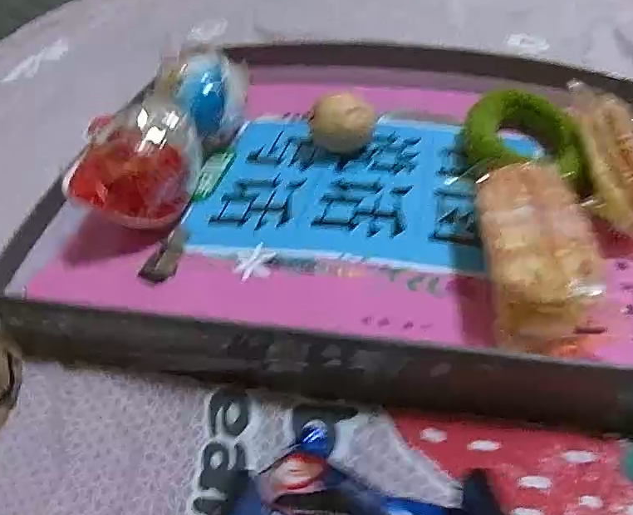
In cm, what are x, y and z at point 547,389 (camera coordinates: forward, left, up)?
(13.6, -6.8, -3.7)

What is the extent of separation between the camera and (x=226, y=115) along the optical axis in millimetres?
271

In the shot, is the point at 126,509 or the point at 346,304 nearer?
the point at 126,509

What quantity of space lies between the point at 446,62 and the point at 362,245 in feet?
0.550

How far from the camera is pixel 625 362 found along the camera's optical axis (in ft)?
0.501

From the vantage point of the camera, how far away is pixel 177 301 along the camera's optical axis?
8.08 inches

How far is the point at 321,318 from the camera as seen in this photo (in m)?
0.190

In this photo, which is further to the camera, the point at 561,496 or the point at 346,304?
the point at 346,304

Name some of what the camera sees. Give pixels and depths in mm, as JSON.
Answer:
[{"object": "shallow dark tray", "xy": [367, 367], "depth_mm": 152}]

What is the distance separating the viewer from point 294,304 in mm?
196

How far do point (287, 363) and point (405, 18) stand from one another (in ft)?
1.225

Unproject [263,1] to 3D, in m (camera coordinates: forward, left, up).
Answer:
(0.518, 0.064, 0.285)

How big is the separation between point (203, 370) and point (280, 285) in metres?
0.048

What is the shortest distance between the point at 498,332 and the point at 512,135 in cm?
15.0

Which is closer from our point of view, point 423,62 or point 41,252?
point 41,252

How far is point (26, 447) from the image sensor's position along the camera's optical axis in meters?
0.166

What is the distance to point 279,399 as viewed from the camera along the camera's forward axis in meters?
0.169

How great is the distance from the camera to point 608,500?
0.399ft
